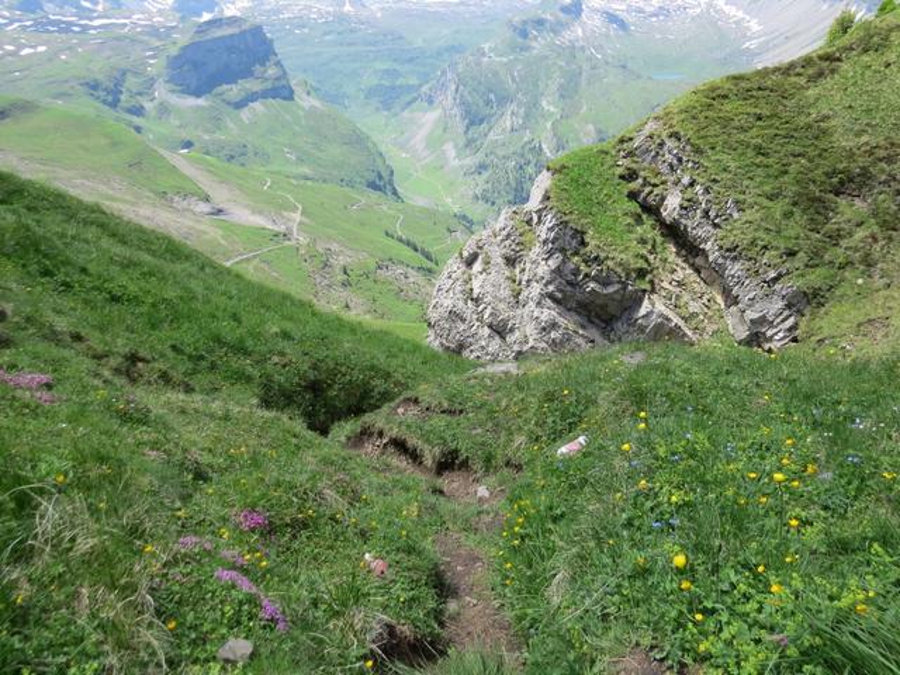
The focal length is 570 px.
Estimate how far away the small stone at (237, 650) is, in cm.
566.8
